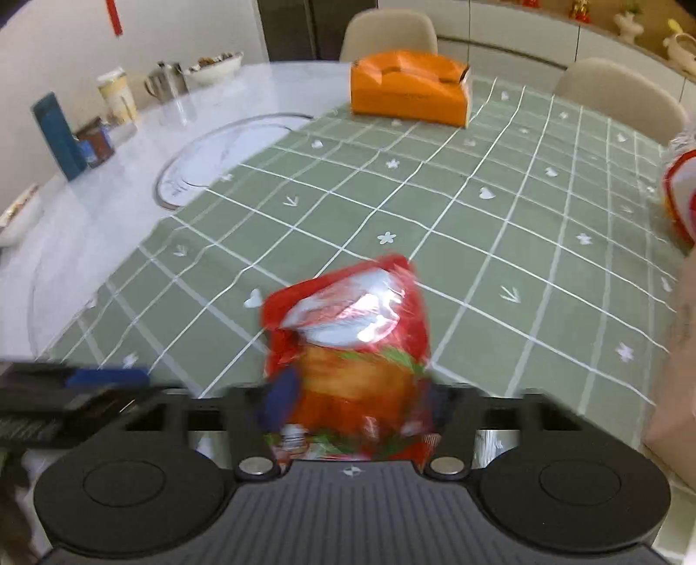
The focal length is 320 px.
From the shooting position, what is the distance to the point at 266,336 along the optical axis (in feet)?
0.668

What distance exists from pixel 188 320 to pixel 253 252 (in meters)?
0.076

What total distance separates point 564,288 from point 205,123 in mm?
593

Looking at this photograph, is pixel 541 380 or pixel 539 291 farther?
pixel 539 291

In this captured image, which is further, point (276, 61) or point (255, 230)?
point (276, 61)

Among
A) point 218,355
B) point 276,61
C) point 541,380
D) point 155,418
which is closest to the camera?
point 155,418

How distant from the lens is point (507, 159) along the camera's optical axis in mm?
312

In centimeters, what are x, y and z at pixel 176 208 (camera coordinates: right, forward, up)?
(-19.6, 31.8, 9.4)

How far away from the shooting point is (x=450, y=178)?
0.293 meters

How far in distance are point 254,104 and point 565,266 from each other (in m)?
0.557

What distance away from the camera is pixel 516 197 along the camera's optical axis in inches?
10.63

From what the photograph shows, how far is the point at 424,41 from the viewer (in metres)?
0.921

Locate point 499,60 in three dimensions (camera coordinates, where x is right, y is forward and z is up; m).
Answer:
(0.561, 0.902, 0.883)

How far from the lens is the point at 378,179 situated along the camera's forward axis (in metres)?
0.298

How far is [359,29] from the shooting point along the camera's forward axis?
0.979 m

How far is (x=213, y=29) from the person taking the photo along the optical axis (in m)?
1.249

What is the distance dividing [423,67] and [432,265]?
29.0 cm

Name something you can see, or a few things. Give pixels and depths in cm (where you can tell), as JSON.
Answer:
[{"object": "orange folded paper box", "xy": [409, 87], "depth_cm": 34.2}, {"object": "white marble counter", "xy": [131, 183], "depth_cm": 39.2}, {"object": "round inset glass disc", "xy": [209, 152]}, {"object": "shiny red crisp packet", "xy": [353, 330], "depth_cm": 14.2}]
